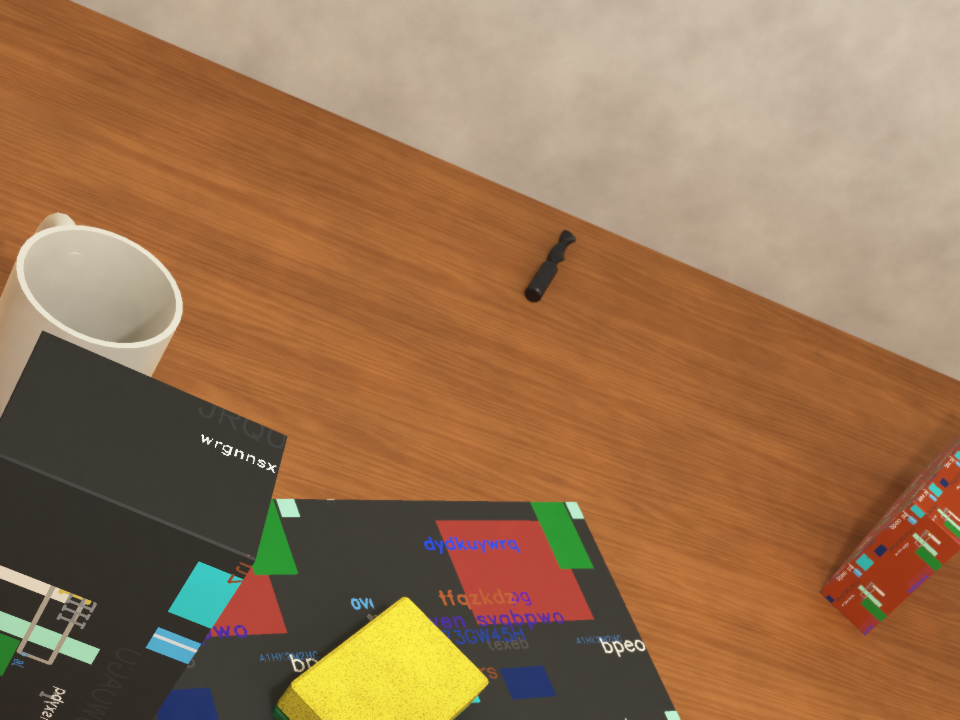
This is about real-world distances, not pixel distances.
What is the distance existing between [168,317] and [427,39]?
0.379 metres

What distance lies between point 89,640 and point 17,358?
163 mm

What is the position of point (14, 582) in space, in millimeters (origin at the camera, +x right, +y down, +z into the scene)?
(-163, 78, 544)

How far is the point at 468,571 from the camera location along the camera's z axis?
0.813 metres

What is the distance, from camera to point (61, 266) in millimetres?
717

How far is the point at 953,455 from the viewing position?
37.45 inches

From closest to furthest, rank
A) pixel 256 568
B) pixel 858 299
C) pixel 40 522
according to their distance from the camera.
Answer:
pixel 40 522
pixel 256 568
pixel 858 299

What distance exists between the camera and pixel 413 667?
2.346 ft

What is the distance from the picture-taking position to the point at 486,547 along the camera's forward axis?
32.76 inches

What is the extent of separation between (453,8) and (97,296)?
0.370 metres

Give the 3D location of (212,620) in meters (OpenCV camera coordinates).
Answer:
(-0.094, 0.092, 0.549)

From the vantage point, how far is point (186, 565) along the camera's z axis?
1.744 ft

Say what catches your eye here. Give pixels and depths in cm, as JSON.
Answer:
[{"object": "sponge", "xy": [386, 674], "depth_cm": 70.4}]

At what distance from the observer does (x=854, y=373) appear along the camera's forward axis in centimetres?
115.2

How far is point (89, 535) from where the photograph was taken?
526mm

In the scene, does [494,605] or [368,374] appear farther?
[368,374]

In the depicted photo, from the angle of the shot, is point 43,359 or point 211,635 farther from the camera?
point 211,635

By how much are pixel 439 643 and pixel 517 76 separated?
44.5 cm
